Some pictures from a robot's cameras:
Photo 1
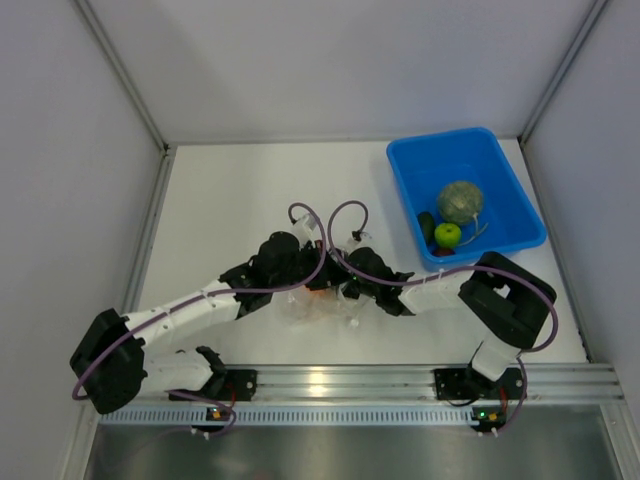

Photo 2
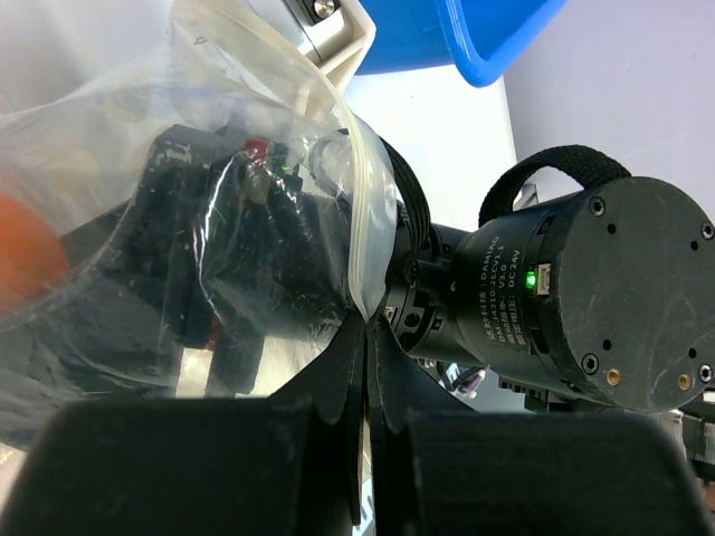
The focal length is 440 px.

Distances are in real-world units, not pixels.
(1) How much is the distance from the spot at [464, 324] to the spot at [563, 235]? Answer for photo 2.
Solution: Roughly 4.6 cm in a straight line.
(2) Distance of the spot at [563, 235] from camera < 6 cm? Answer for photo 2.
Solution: No.
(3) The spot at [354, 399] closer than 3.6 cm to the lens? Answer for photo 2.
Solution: No.
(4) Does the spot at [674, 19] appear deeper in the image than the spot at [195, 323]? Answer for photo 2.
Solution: Yes.
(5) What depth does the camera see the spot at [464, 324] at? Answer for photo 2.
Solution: Somewhere near 14.4 cm.
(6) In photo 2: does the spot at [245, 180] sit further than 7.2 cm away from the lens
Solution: Yes.
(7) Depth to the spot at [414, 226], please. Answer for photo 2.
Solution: About 15.8 cm from the camera.
